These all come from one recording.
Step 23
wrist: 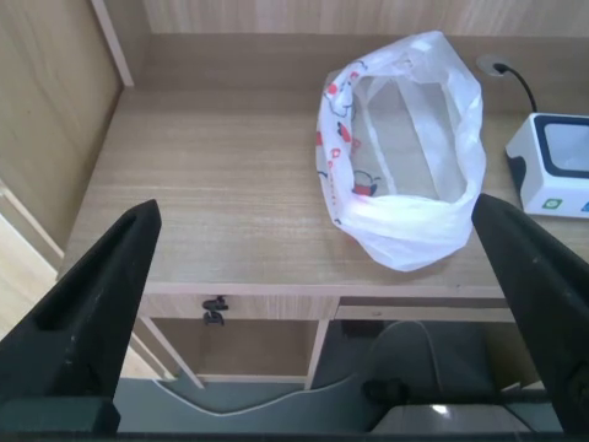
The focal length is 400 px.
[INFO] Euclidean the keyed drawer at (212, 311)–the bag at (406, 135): 33.8 cm
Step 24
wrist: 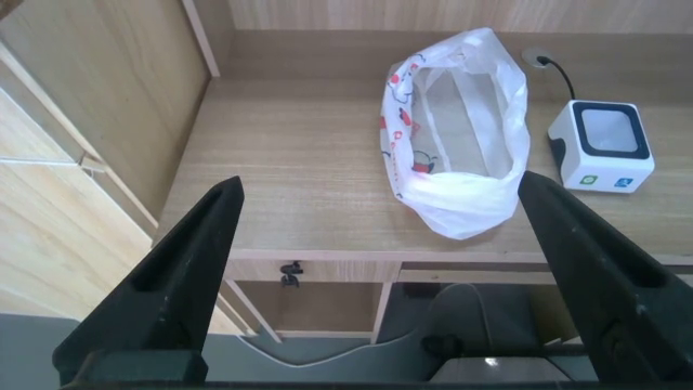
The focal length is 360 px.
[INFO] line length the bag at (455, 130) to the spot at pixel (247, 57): 38.0 cm
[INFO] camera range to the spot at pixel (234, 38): 66.7 cm
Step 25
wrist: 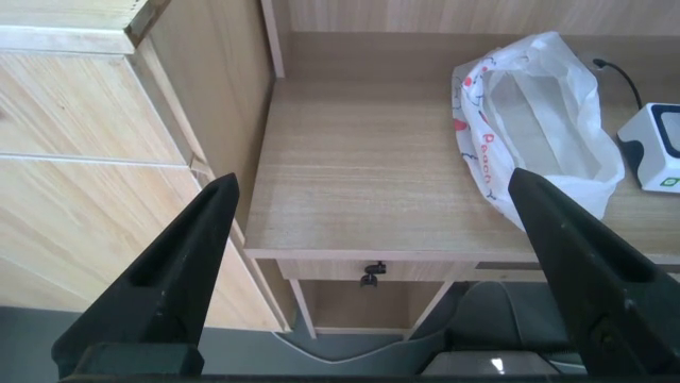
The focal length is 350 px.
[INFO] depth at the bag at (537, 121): 53.9 cm
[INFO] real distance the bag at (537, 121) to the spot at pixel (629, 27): 34.0 cm
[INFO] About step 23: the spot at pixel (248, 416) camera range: 98.3 cm
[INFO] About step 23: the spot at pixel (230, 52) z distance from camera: 65.7 cm
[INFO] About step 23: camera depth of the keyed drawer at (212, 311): 47.6 cm
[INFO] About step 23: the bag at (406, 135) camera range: 55.5 cm
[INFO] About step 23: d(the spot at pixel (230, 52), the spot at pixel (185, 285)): 40.9 cm
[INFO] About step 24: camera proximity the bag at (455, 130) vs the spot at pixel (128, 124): the spot at pixel (128, 124)
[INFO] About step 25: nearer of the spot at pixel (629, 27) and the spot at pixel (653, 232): the spot at pixel (653, 232)
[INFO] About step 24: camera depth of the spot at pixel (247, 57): 63.7 cm
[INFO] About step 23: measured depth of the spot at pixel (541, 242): 10.6 cm
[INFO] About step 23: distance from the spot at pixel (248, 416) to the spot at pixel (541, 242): 101.2 cm
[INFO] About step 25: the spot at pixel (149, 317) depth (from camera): 7.4 cm
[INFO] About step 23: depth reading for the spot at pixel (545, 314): 9.6 cm
